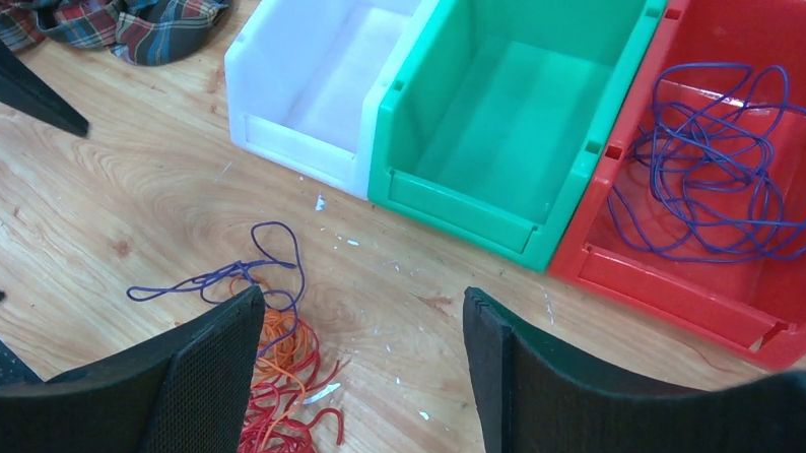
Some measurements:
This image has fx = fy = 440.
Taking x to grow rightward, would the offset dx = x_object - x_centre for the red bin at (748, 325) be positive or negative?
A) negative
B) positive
B) positive
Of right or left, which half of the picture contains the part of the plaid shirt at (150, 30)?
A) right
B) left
B) left
